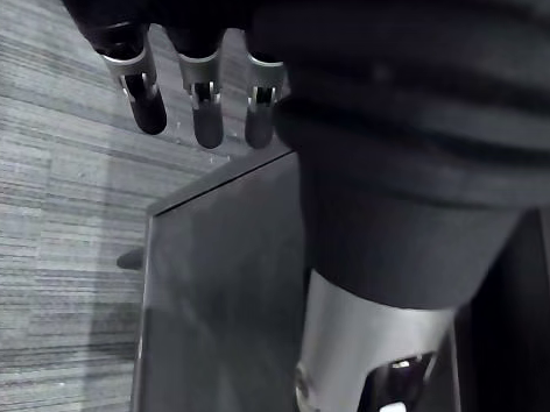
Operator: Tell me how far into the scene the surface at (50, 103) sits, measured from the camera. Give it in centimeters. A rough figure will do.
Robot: 60 cm
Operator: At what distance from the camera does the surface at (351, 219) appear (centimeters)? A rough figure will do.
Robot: 6 cm
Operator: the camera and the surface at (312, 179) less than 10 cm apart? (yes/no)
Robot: yes
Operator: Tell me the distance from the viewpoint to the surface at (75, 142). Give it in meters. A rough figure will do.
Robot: 0.61 m
